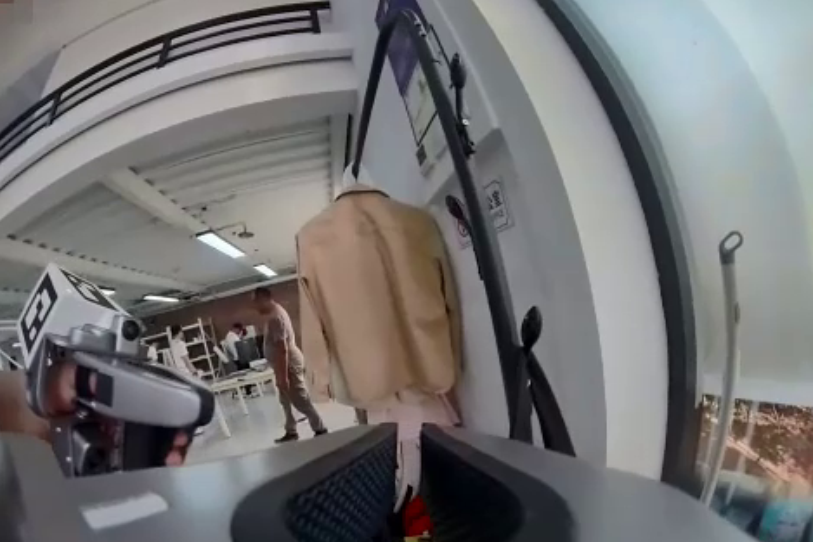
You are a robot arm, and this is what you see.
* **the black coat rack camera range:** 25.2 centimeters
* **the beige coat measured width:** 51.4 centimeters
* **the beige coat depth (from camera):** 87.9 centimeters
